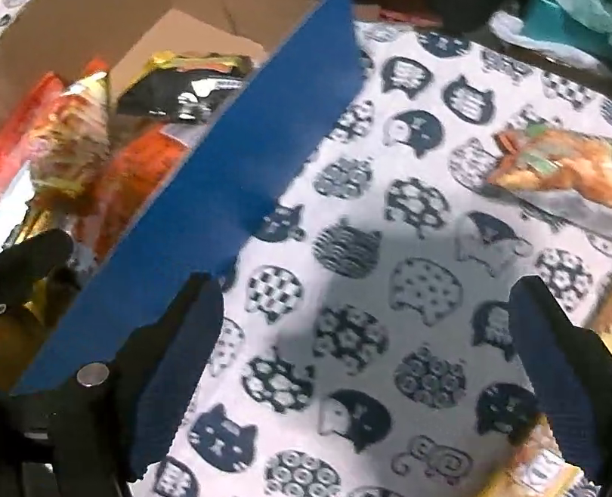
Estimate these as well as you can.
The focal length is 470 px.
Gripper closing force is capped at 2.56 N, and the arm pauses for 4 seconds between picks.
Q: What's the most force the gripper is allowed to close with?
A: The gripper's closing force is capped at 2.56 N.
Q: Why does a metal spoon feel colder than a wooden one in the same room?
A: Metal conducts heat away from your hand faster than wood does.
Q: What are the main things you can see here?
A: Gripper fingers, a blue-sided box, snack-like packets, patterned cloth
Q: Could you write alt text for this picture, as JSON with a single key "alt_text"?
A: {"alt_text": "A gripper's two dark fingers over a cat-patterned cloth, beside an open box of colorful packets"}
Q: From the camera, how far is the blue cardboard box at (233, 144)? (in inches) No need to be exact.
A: 9in
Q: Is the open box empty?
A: No, there are several colorful packets inside it.
